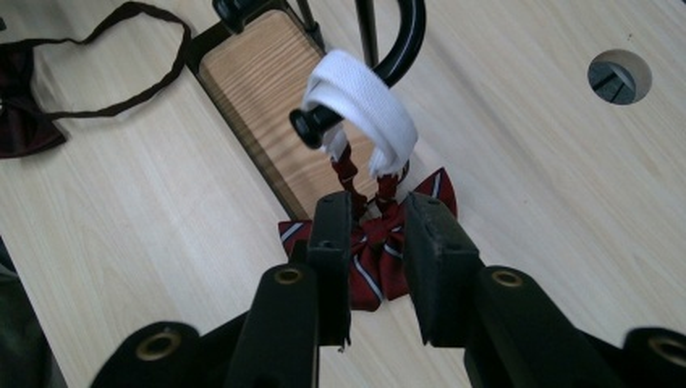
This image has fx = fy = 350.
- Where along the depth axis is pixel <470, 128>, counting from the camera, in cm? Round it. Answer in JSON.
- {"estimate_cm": 29}
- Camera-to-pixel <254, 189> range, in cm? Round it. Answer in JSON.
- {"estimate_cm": 30}
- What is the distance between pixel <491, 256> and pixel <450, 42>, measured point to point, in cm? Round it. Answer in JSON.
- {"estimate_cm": 19}
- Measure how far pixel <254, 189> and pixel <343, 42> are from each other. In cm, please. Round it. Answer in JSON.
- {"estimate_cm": 15}
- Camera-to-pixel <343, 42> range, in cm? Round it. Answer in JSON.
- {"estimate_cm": 31}
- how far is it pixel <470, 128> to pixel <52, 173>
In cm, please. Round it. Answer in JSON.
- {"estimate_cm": 37}
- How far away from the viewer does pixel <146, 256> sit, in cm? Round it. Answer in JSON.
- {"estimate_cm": 30}
